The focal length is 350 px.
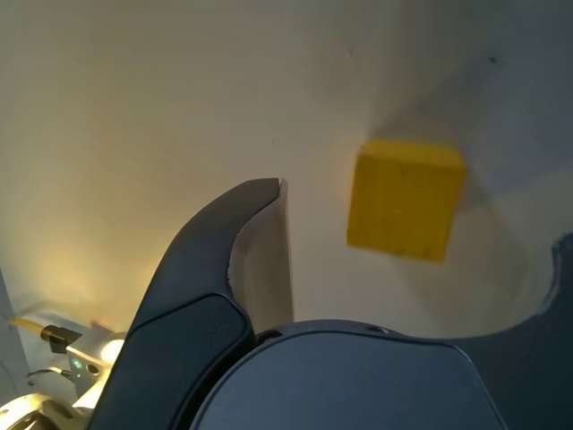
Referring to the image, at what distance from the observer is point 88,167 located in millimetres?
237

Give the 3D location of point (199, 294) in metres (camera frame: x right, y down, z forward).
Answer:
(-0.018, 0.017, 0.074)

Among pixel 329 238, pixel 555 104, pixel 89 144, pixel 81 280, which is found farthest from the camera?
pixel 81 280

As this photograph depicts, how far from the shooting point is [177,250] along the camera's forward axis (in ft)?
0.28

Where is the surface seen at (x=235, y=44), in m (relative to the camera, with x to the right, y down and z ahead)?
(-0.024, -0.085, 0.172)

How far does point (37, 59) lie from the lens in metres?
0.22

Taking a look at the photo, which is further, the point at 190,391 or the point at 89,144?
the point at 89,144

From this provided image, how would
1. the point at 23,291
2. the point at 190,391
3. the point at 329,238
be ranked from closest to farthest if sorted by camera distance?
the point at 190,391
the point at 329,238
the point at 23,291

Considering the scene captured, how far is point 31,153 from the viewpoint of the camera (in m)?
0.25

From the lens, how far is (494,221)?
0.536 feet

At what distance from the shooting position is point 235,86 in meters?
0.18

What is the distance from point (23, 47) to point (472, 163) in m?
0.27

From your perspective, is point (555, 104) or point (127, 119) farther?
point (127, 119)

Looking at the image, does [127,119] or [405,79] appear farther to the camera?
[127,119]

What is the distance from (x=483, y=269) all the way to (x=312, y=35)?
0.461 ft

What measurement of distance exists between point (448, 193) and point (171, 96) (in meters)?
0.15

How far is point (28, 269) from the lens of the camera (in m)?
0.30

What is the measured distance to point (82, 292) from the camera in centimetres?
29.2

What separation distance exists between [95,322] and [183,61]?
239 mm

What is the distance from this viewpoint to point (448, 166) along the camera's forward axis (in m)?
0.13

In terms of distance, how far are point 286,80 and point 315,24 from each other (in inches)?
1.08

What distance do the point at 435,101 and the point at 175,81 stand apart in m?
0.13

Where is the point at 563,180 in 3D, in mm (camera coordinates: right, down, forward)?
(119, -15, 148)
